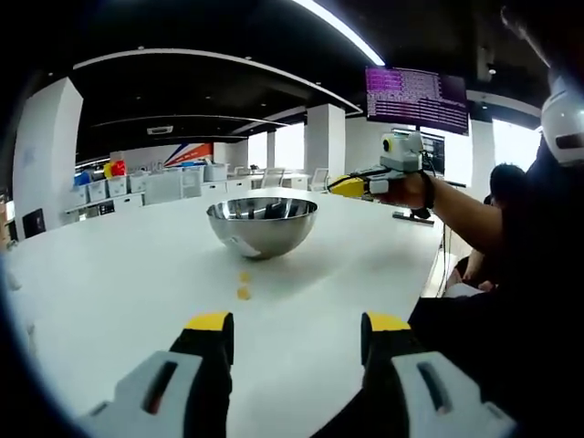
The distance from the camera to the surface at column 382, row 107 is 0.83 m.
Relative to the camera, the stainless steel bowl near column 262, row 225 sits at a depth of 0.26 m.
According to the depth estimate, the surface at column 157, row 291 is 0.21 m from the camera.
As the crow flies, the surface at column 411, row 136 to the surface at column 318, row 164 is 4.51 m.
